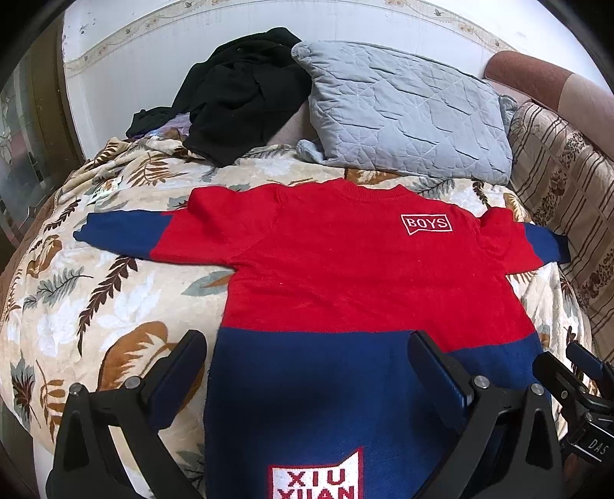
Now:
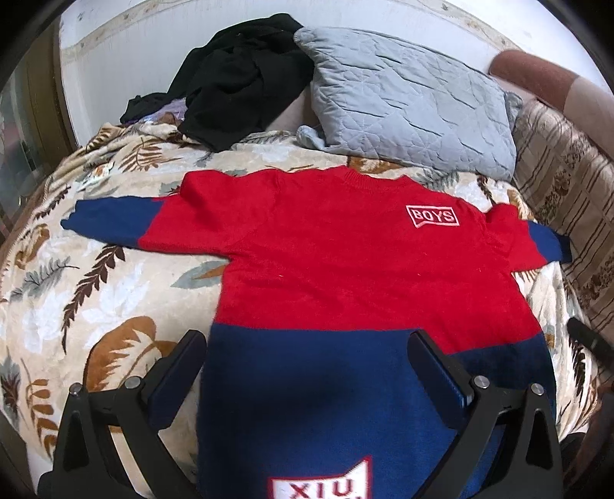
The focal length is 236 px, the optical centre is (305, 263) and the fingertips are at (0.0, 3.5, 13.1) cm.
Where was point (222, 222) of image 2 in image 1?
[228, 234]
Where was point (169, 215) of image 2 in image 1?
[178, 228]
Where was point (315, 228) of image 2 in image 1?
[316, 238]
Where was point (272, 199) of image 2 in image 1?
[274, 212]
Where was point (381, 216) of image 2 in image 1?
[378, 225]
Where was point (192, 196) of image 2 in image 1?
[199, 210]
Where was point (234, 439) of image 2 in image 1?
[238, 431]
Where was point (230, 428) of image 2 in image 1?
[235, 421]
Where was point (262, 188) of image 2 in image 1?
[264, 202]
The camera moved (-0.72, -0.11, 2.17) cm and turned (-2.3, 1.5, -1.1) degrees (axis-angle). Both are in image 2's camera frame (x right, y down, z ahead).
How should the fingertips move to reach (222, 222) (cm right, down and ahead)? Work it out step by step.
Same point in image 1: (228, 234)
Lens distortion: small
Corrected for the turn = (228, 234) rotated by (2.3, -1.5, 1.1) degrees = (221, 222)
Shift in x = 221 - 222 = -1 px, too small to triangulate
Depth ≈ 27.3 cm
Right of the camera ≈ -10.2 cm
Down from the camera ≈ -5.1 cm
Offset = (right, down, depth) - fingertips = (-10.2, -5.1, 27.3) - (0.0, 3.5, 13.1) = (-10.2, -8.6, 14.2) cm
Between the fingers? no
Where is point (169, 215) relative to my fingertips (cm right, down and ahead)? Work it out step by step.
Same point in image 1: (178, 228)
Lens distortion: too large to triangulate
Depth ≈ 28.5 cm
Right of the camera ≈ -19.0 cm
Down from the camera ≈ -6.7 cm
Offset = (right, down, depth) - fingertips = (-19.0, -6.7, 28.5) - (0.0, 3.5, 13.1) = (-19.0, -10.2, 15.4) cm
Between the fingers? no
